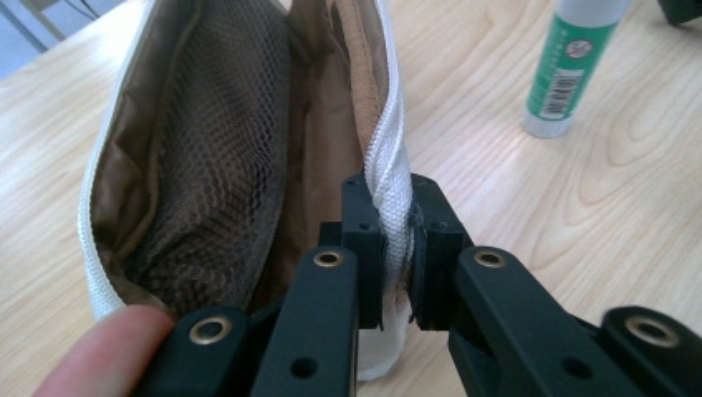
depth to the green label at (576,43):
6.0 inches
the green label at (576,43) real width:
0.9 inches
